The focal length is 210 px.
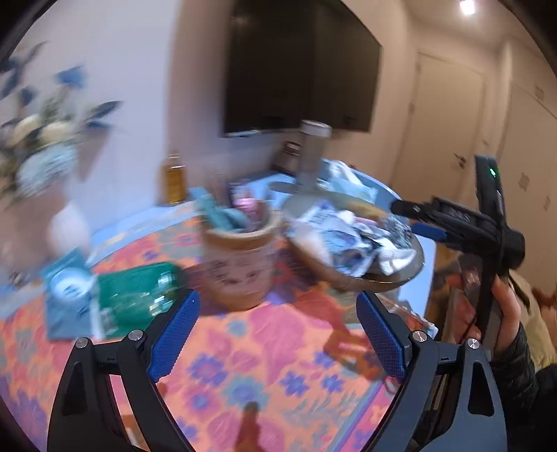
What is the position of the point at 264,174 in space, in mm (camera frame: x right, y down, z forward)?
(-40, -188, 683)

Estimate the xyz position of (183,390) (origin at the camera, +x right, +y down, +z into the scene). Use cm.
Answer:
(-10.0, 17.1, 16.8)

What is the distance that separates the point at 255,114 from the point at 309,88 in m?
0.229

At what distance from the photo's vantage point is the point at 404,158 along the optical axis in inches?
87.98

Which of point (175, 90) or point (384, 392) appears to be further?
point (175, 90)

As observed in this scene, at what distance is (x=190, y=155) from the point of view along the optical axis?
1.557 ft

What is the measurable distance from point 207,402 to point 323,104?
2.577 feet

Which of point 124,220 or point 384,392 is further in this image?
point 124,220

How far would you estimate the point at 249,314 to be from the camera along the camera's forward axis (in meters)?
0.265

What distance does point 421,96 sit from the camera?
169.2 centimetres

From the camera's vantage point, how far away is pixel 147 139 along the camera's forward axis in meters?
0.368

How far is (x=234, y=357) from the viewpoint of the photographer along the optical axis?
214 mm

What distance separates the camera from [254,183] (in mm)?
623

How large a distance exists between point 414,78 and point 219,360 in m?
2.943

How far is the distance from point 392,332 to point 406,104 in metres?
2.613

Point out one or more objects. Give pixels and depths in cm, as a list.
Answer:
- dark television (299, 66): 45.0 cm
- grey cylinder (312, 153): 52.2 cm

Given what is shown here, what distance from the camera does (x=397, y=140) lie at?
202.6 cm

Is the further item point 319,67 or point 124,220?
point 319,67
